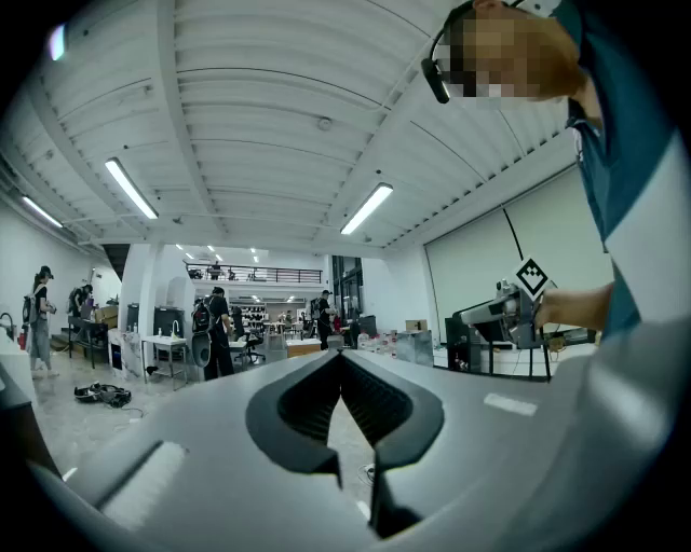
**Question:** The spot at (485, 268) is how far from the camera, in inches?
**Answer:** About 91.4 in

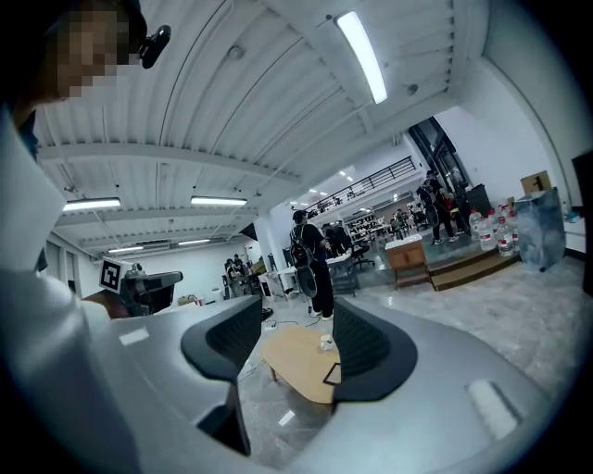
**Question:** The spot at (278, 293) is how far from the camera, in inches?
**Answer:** About 149.5 in

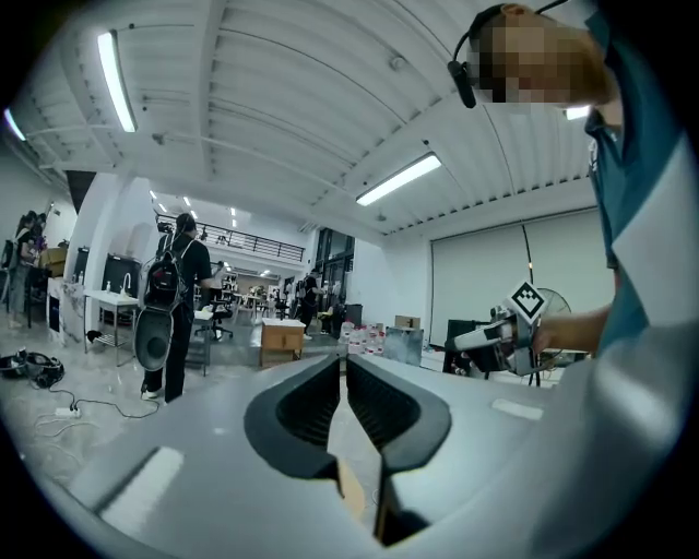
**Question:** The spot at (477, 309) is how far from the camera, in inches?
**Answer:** About 96.7 in

